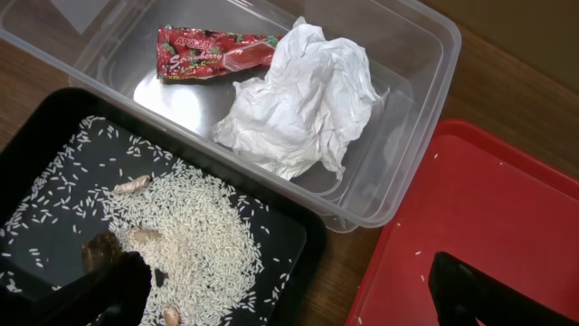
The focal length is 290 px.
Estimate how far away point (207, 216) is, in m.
0.279
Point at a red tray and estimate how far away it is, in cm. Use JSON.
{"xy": [470, 217], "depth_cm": 31.5}
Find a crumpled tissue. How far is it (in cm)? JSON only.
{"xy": [303, 95], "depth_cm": 26.8}
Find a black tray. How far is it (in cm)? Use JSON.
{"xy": [298, 230], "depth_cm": 28.9}
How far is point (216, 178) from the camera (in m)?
0.288
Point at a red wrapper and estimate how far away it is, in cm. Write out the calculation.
Position in the image: (208, 52)
Endpoints: (158, 53), (270, 61)
Span in pixels = sqrt((270 - 158)**2 + (61 - 53)**2) = 112 px
Physical span ~ 11.2 cm
Depth = focal length * physical span / span in pixels = 290 * 11.2 / 112 = 29.0 cm
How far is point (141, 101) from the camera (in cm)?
29.5
